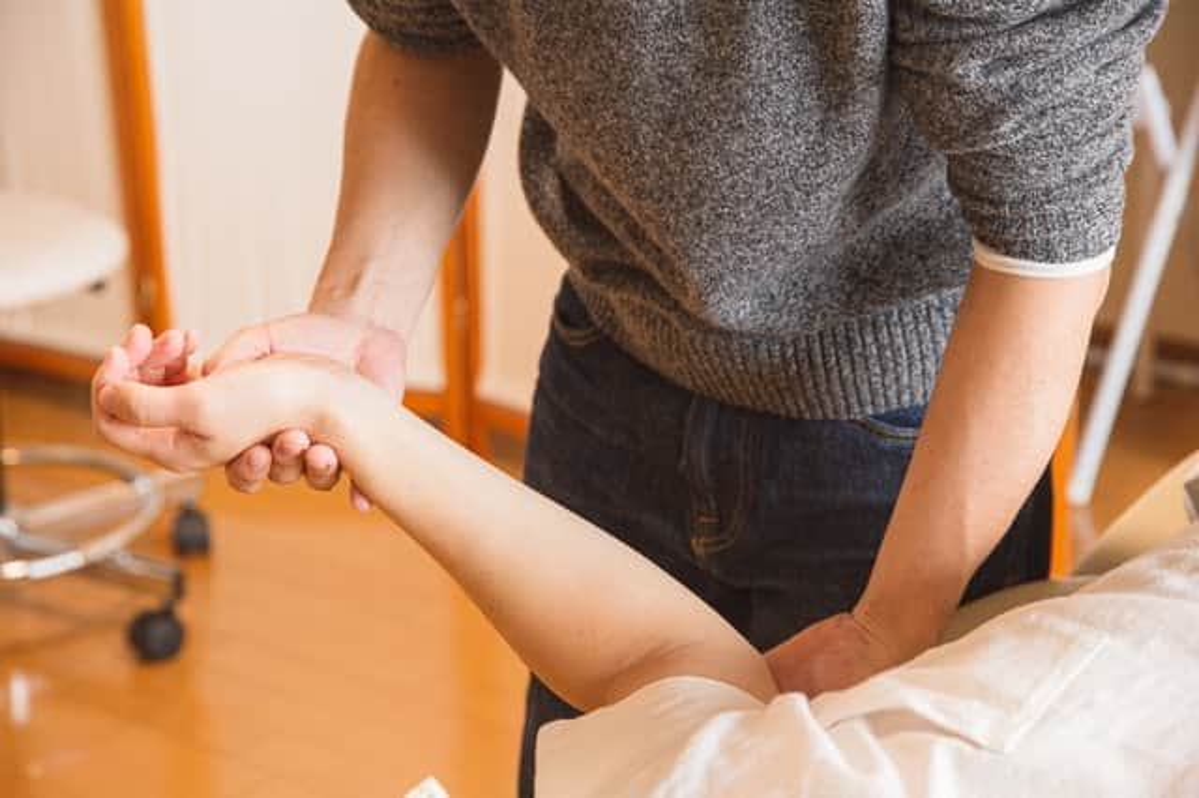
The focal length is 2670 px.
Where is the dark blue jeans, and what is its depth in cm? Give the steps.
Location: (727, 493)
Endpoints: (529, 437), (1042, 576)
Size in the image = sqrt((1042 - 529)^2 + (576 - 437)^2) = 531 px
True size ≈ 40.0 cm
Depth = focal length * true size / size in the image = 2670 * 40.0 / 531 = 201.1 cm
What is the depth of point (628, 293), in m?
2.00
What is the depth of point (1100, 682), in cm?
150.6
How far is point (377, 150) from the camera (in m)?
2.12
